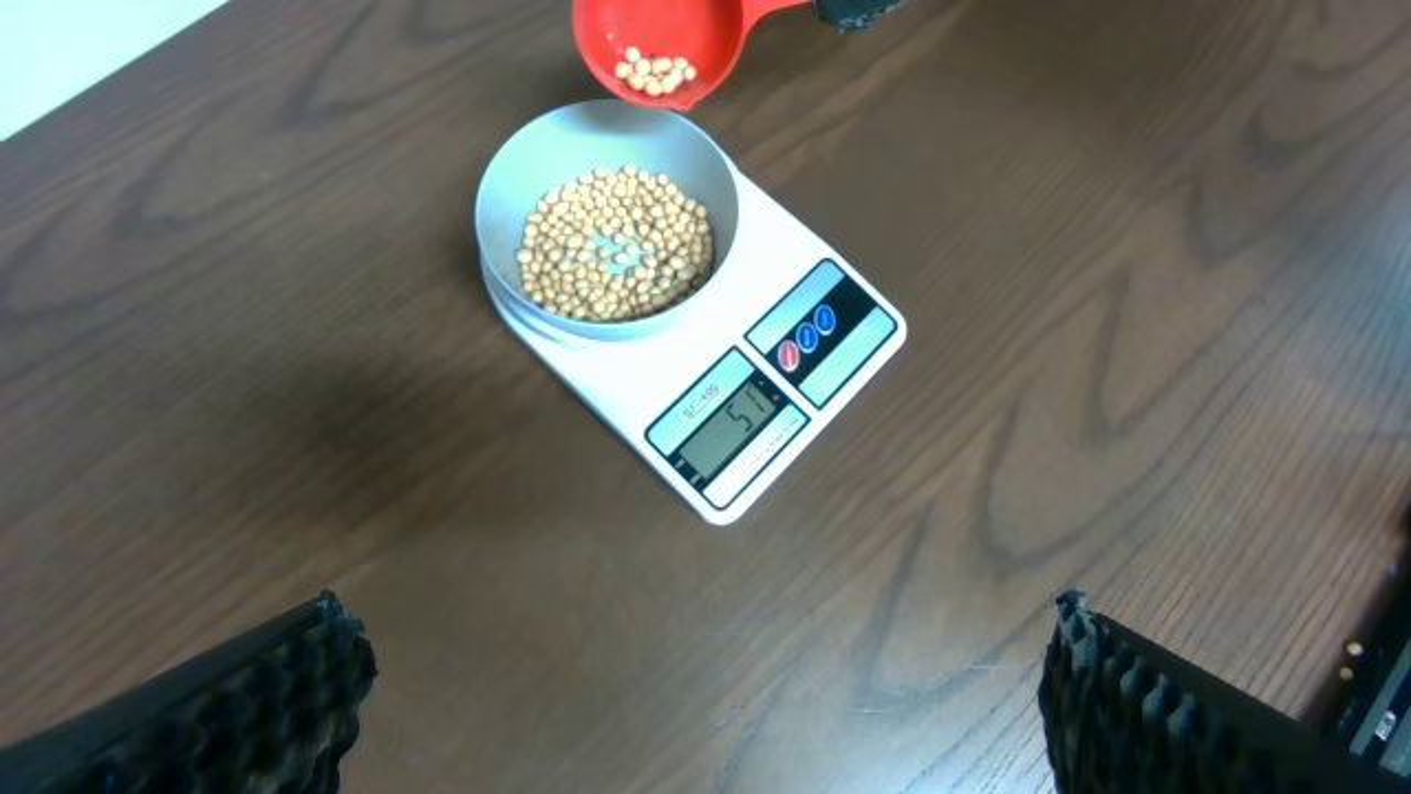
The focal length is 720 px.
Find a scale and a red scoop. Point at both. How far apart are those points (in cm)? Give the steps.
Scale: at (722, 378), depth: about 36.6 cm
Red scoop: at (713, 43), depth: about 27.3 cm
Offset in the image plane: about 12.6 cm
Depth offset = 36.6 - 27.3 = 9.3 cm
Total distance = sqrt(offset in the image plane^2 + depth offset^2) = sqrt(12.6^2 + 9.3^2) = 15.7 cm
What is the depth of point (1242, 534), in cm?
37.1
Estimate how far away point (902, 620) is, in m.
0.350
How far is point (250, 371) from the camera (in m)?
0.377
